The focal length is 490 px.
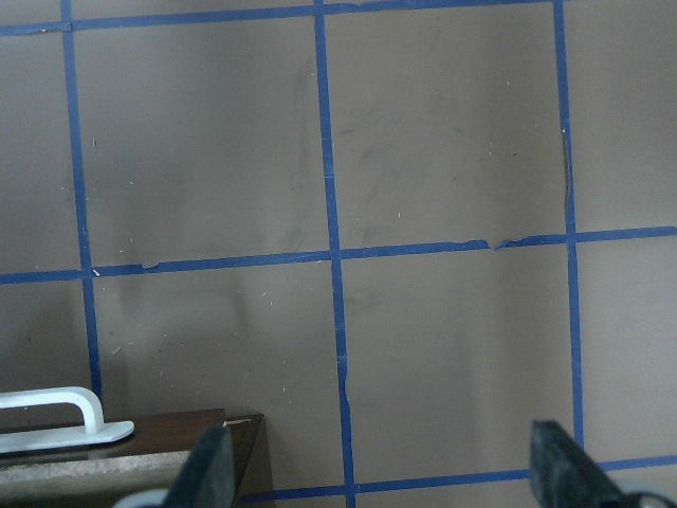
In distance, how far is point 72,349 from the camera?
48.3 cm

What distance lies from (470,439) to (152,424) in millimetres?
311

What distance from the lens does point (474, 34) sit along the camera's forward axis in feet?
1.567

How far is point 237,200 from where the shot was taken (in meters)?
0.480

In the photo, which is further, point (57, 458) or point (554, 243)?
point (554, 243)

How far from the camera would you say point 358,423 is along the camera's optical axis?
494 millimetres

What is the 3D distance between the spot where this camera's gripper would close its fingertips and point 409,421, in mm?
358

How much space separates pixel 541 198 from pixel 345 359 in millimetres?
252

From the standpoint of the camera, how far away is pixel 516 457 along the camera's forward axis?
501 millimetres

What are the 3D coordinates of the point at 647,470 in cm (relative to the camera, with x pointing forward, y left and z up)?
(50.6, -32.0, -22.2)

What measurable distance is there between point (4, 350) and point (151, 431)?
180 millimetres

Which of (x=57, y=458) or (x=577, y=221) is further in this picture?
(x=577, y=221)

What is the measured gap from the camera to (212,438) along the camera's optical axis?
13.5cm

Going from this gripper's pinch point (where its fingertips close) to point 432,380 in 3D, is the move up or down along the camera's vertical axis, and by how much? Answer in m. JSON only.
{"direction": "down", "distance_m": 0.067}

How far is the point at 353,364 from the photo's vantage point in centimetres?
49.1

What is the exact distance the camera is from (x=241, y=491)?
1.177 feet

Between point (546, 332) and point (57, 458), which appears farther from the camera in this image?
point (546, 332)

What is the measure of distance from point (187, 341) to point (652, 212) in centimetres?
48.1

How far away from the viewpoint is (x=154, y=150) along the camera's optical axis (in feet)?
1.558

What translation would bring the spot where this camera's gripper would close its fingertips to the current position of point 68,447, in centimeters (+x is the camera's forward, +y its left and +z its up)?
(21.5, 22.0, -8.9)

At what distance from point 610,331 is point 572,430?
0.354 ft

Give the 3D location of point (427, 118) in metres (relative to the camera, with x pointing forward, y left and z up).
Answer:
(0.481, -0.086, 0.135)

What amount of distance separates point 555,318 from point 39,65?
0.562m

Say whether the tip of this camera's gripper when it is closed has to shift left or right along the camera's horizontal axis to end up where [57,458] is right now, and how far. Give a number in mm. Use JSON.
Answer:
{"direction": "left", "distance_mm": 223}

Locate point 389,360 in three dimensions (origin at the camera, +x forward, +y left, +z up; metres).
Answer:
(0.492, -0.050, -0.104)
